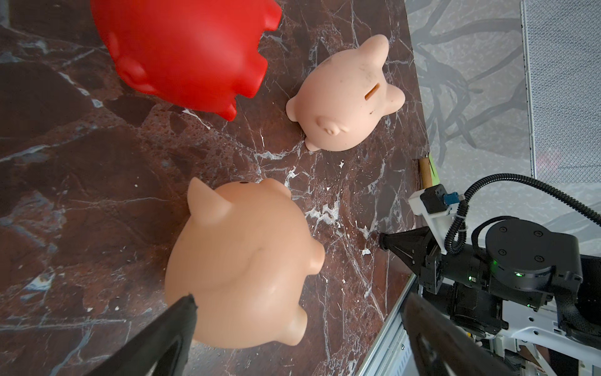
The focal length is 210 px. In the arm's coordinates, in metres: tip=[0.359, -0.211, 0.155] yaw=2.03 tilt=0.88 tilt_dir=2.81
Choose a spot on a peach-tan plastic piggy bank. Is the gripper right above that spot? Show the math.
Peach-tan plastic piggy bank: pixel (247, 252)
Where the gripper would land: (258, 284)
Error right in the image ≈ -0.004 m
Error up in the image ≈ 0.017 m
Image right, in the arm's axes = (cos(yaw), sin(yaw)) = (cos(2.03), sin(2.03)) = (-0.443, 0.896)
Image up, in the arm's axes = (-sin(yaw), cos(yaw)) = (-0.896, -0.443)
Move = error right × image right + error up × image up = -0.004 × (-0.443, 0.896) + 0.017 × (-0.896, -0.443) = (-0.013, -0.011) m
Target = tip + move = (0.359, -0.211) + (-0.013, -0.011) = (0.346, -0.222) m
Length of the move = √((-0.013)² + (-0.011)²) = 0.017 m
Lined up (within 0.02 m)? 0.017 < 0.02, so yes
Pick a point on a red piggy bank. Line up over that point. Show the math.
Red piggy bank: pixel (182, 46)
Where the gripper would land: (258, 284)
Error right in the image ≈ -0.041 m
Error up in the image ≈ 0.129 m
Image right, in the arm's axes = (cos(yaw), sin(yaw)) = (cos(2.03), sin(2.03)) = (-0.443, 0.896)
Image up, in the arm's axes = (-sin(yaw), cos(yaw)) = (-0.896, -0.443)
Move = error right × image right + error up × image up = -0.041 × (-0.443, 0.896) + 0.129 × (-0.896, -0.443) = (-0.097, -0.094) m
Target = tip + move = (0.359, -0.211) + (-0.097, -0.094) = (0.262, -0.305) m
Length of the move = √((-0.097)² + (-0.094)²) = 0.135 m
Already lined up (within 0.02 m)? 0.135 ≥ 0.02, so no
